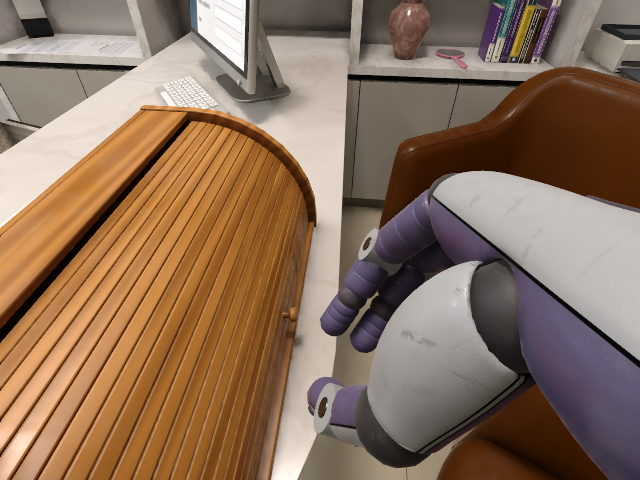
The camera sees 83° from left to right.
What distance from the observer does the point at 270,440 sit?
12.91 inches

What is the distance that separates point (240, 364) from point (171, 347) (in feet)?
0.201

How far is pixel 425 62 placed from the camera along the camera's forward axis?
1392 mm

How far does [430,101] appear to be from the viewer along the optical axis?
142.1 centimetres

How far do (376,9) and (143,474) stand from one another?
1727 mm

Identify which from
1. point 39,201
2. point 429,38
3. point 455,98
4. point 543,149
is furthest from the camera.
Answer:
point 429,38

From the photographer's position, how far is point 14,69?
1496 millimetres

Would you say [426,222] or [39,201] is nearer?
[426,222]

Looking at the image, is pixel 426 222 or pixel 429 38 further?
pixel 429 38

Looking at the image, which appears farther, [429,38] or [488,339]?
[429,38]

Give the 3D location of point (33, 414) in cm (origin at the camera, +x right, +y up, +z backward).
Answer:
(-15.6, -9.5, -19.8)

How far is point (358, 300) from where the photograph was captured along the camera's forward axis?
7.05 inches

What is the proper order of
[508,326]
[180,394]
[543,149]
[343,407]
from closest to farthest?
[508,326] → [343,407] → [180,394] → [543,149]

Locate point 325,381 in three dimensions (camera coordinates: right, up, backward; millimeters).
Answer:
(2, -62, -160)

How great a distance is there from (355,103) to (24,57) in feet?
4.390

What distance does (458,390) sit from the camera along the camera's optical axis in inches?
3.12

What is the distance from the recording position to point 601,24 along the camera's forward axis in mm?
1465

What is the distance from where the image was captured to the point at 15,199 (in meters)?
0.623

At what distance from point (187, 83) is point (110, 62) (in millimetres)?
683

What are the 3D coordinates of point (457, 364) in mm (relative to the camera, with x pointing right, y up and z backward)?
(29, -27, -78)

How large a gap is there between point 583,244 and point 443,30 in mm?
1778

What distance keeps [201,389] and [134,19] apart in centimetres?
152.6

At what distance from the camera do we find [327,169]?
0.706 m
